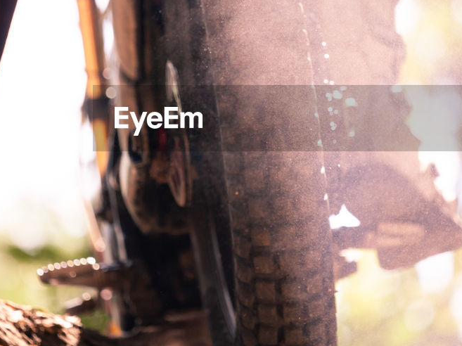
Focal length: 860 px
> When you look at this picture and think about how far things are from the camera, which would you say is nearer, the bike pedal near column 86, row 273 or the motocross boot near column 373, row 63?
The motocross boot.
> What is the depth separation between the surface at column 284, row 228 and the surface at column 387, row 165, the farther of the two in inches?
5.1 inches.
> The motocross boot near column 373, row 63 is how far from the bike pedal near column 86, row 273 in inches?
18.2 inches.
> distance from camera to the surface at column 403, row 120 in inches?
33.8 inches.
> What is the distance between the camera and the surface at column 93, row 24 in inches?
57.1 inches.
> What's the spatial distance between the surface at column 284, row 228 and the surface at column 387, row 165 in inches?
6.9 inches.
